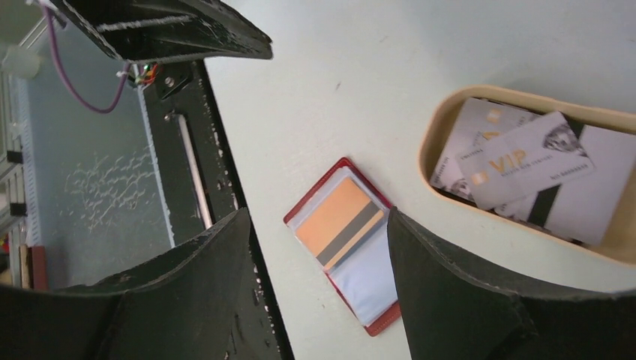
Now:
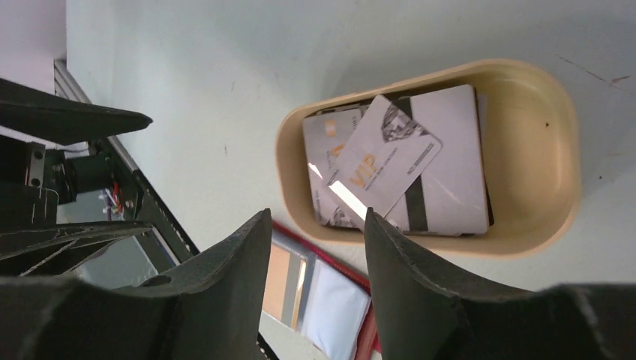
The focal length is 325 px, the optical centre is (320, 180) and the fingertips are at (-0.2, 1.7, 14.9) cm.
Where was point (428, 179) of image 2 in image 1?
[567, 189]
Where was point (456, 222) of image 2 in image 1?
[574, 229]
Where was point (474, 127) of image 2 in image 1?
[630, 168]
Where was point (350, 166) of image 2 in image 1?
[496, 152]
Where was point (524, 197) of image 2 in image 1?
[628, 235]
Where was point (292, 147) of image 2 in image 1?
[445, 115]
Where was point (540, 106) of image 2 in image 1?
out of view
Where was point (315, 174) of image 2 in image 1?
[454, 144]
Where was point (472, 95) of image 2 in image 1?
out of view
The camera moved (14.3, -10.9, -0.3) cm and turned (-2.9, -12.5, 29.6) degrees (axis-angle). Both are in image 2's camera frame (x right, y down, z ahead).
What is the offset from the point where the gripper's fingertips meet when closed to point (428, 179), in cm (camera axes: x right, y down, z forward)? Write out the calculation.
Match in image 1: (567, 189)
Lens distortion: small
With the camera's turn undone = (567, 189) rotated by (2.9, 12.5, -29.6) degrees = (662, 0)
Shift in x = 662 − 428 = 234 px
Pixels from centre = 662 − 320 = 342 px
Depth = (focal length × move right − pixels from centre × move ahead) / shift = (325 × 14.3 − 342 × (-0.3)) / 234 = (4647.5 − (-102.6)) / 234 = 4750.1 / 234 = 20.3 cm
Right of the camera = (x − centre x) × depth / focal length = (428 − 320) × 20.3 / 325 = 6.7 cm
Down from the camera = (y − centre y) × depth / focal length = (179 − 180) × 20.3 / 325 = -0.1 cm
Offset = (right, down, depth) − fingertips = (6.7, -0.1, 20.3) − (-0.2, 1.7, 14.9) = (6.9, -1.8, 5.4) cm
Between the fingers? no
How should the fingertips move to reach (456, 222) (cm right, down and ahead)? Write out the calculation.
Match in image 1: (574, 229)
Lens distortion: small
With the camera's turn undone = (574, 229) rotated by (2.9, 12.5, -29.6) degrees = (697, 38)
Shift in x = 697 − 456 = 241 px
Pixels from centre = 697 − 320 = 377 px
Depth = (focal length × move right − pixels from centre × move ahead) / shift = (325 × 14.3 − 377 × (-0.3)) / 241 = (4647.5 − (-113.1)) / 241 = 4760.6 / 241 = 19.8 cm
Right of the camera = (x − centre x) × depth / focal length = (456 − 320) × 19.8 / 325 = 8.3 cm
Down from the camera = (y − centre y) × depth / focal length = (222 − 180) × 19.8 / 325 = 2.6 cm
Offset = (right, down, depth) − fingertips = (8.3, 2.6, 19.8) − (-0.2, 1.7, 14.9) = (8.5, 0.9, 4.9) cm
Between the fingers? no
